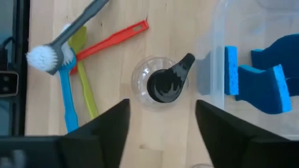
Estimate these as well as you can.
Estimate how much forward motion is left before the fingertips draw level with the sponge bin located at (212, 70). 5.9 cm
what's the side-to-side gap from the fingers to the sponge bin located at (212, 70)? right 5.6 cm
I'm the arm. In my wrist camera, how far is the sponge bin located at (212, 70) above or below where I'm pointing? up 1.3 cm
